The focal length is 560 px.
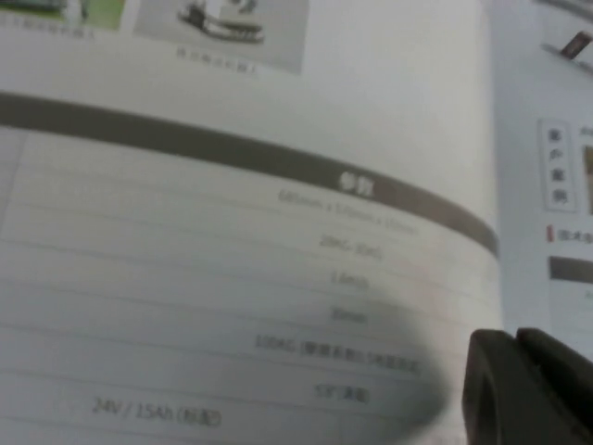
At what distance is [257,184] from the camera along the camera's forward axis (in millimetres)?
132

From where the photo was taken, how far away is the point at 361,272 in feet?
0.437

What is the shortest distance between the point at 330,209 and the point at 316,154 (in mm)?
15

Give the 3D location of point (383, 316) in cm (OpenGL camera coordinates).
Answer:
(2.1, -2.0, -13.1)

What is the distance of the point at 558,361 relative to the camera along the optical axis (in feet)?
0.313

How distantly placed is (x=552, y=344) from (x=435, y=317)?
0.037 meters

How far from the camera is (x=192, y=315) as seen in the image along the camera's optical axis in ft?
0.387

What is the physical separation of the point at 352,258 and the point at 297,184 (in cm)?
2.2

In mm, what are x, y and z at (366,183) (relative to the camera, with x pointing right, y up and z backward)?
(19, 12, -143)

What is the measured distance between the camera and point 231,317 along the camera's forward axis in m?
0.120

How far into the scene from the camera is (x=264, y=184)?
0.133m

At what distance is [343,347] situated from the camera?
0.125 metres

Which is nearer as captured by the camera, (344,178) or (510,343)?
(510,343)

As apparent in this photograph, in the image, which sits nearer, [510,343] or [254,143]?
[510,343]

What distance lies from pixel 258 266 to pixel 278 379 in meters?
0.025

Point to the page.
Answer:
(232, 232)

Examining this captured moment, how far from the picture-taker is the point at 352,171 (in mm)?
142
